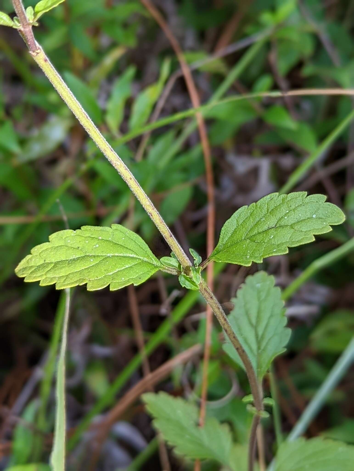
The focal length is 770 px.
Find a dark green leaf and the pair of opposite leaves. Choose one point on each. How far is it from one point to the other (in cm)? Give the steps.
Dark green leaf: at (274, 227), depth: about 21.5 cm
Pair of opposite leaves: at (139, 262), depth: about 21.6 cm
Difference in the image plane: about 3.9 cm
Depth difference = 21.6 - 21.5 = 0.1 cm
Straight-line distance = sqrt(difference in the image plane^2 + depth difference^2) = sqrt(3.9^2 + 0.1^2) = 3.9 cm
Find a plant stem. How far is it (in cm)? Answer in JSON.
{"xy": [134, 188], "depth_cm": 20.4}
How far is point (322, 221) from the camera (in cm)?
21.1
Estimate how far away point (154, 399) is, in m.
0.28
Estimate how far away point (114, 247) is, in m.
0.22
